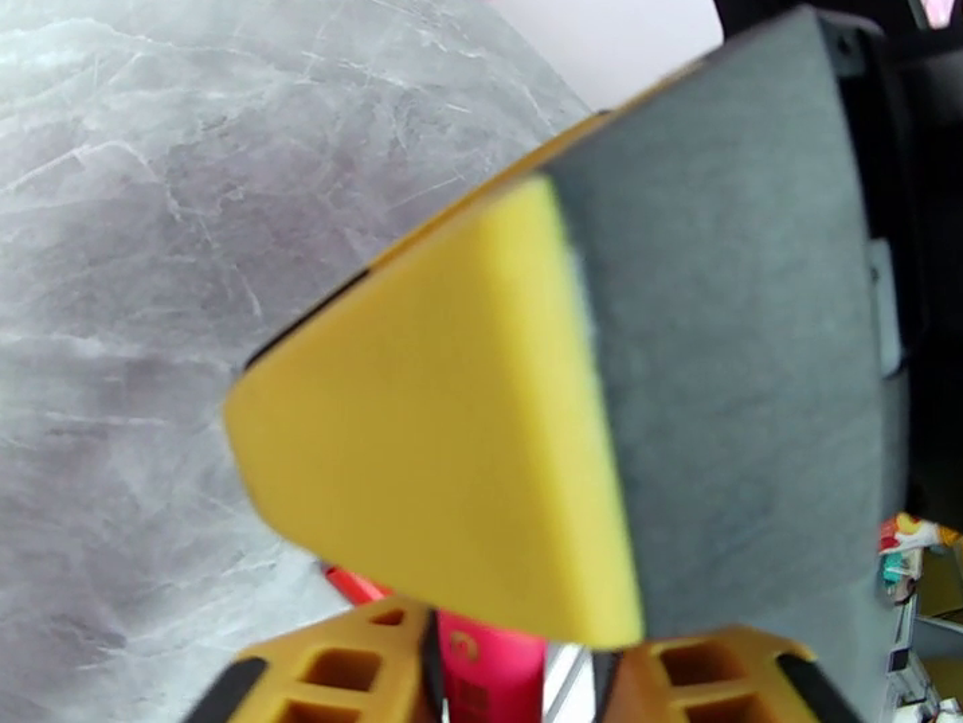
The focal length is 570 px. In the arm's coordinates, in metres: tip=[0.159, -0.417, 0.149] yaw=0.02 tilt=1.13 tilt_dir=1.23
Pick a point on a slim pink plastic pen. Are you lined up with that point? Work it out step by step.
Slim pink plastic pen: at (484, 672)
Where the gripper would land, going straight down: (538, 606)
Offset right in the picture: about -0.019 m
Offset up in the picture: about -0.011 m
Picture right, in the arm's axes = (cos(yaw), sin(yaw)) = (cos(0.02), sin(0.02)) = (1.000, 0.020)
Picture up, in the arm's axes = (-sin(yaw), cos(yaw)) = (-0.020, 1.000)
Move = offset right * picture right + offset up * picture up = -0.019 * (1.000, 0.020) + (-0.011) * (-0.020, 1.000) = (-0.019, -0.011) m
Target = tip + move = (0.159, -0.417) + (-0.019, -0.011) = (0.140, -0.428) m
Length of the move = sqrt((-0.019)^2 + (-0.011)^2) = 0.022 m
Lined up (within 0.02 m)? 0.022 >= 0.02, so no
